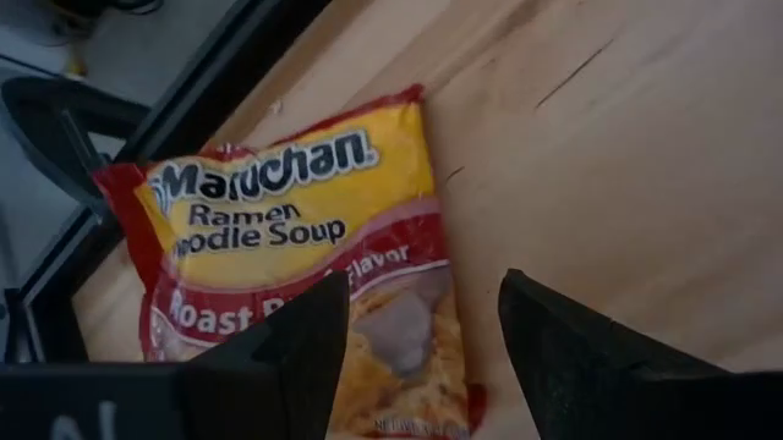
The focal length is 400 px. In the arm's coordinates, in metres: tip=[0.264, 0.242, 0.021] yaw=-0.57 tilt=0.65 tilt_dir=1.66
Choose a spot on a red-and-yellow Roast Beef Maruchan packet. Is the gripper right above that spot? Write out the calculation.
Red-and-yellow Roast Beef Maruchan packet: pixel (248, 219)
Going straight down, the gripper lands at: (444, 291)
Error right in the picture ≈ -0.056 m
Error up in the picture ≈ 0.023 m
Picture right, in the arm's axes = (cos(yaw), sin(yaw)) = (cos(-0.57), sin(-0.57)) = (0.842, -0.540)
Picture up, in the arm's axes = (-sin(yaw), cos(yaw)) = (0.540, 0.842)
Move = error right * picture right + error up * picture up = -0.056 * (0.842, -0.540) + 0.023 * (0.540, 0.842) = (-0.035, 0.050) m
Goal = tip + move = (0.264, 0.242) + (-0.035, 0.050) = (0.229, 0.292) m
Length of the move = sqrt((-0.035)^2 + 0.050^2) = 0.061 m
Lined up (within 0.02 m)? 0.061 >= 0.02, so no
